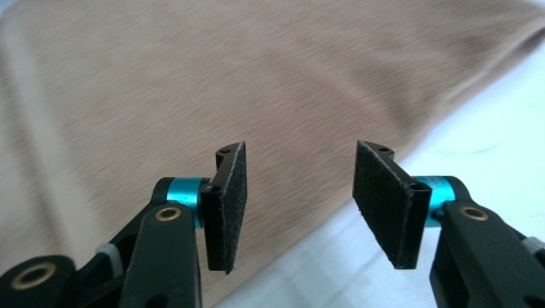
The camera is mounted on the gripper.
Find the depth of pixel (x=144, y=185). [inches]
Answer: 6.4 inches
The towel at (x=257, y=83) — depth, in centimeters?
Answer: 19.8 centimeters
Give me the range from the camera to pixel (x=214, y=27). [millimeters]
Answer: 234 millimeters
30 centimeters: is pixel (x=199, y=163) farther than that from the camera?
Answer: No
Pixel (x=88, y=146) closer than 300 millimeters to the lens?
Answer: Yes
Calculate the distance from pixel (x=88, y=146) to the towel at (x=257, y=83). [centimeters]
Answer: 12.0 centimeters
